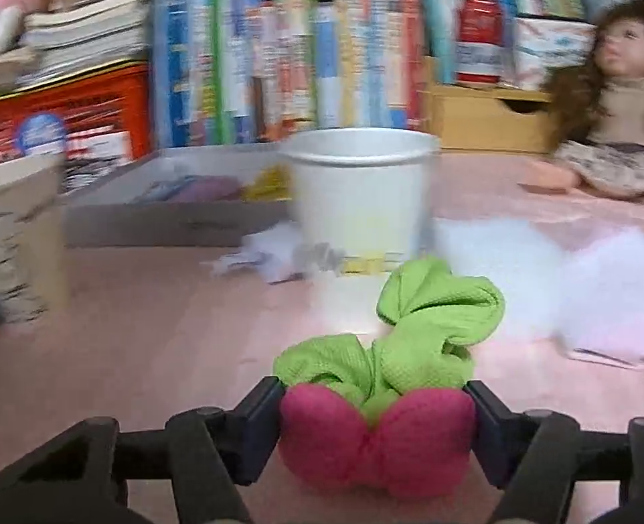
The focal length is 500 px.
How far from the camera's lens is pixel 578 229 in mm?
353

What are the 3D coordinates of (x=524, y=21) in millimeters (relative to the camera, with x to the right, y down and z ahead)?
(250, -308, 545)

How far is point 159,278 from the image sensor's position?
31.6cm

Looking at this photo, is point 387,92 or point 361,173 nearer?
point 361,173

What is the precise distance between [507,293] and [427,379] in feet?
0.28

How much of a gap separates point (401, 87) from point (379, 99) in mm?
35

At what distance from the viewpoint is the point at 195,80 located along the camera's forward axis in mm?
628

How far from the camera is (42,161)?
0.28 m

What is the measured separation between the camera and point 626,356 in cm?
20.1

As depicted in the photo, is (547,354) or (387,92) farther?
(387,92)

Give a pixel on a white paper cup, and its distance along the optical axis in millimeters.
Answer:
(361, 196), 211 millimeters

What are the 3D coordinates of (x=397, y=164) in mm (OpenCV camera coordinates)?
(31, -41, 206)

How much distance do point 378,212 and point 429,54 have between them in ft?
1.57

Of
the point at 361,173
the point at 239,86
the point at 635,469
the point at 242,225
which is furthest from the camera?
the point at 239,86

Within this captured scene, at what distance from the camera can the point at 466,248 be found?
0.22 meters

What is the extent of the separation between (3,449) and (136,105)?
1.777 feet

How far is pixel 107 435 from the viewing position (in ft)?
0.27

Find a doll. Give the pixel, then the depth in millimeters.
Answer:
(632, 129), 417 millimeters

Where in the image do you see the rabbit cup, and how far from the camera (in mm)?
(17, 236), 241 mm

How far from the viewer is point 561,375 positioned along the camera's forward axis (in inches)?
7.96
